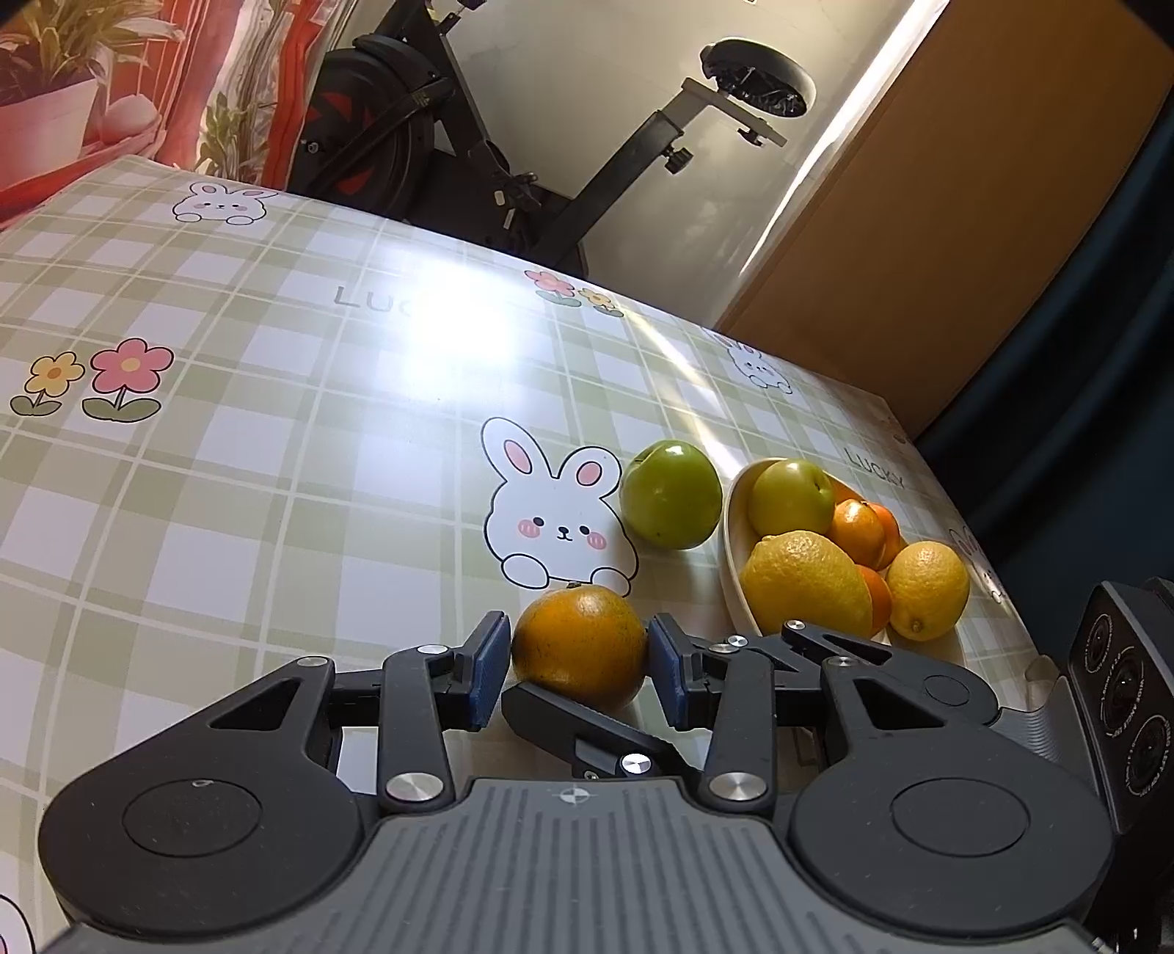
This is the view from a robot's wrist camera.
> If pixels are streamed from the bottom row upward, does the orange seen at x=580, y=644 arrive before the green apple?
Yes.
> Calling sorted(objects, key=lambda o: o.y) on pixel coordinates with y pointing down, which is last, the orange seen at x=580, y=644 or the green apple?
The orange.
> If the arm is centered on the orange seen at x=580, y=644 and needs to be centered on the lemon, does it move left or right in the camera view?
Right.
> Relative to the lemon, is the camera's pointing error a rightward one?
No.
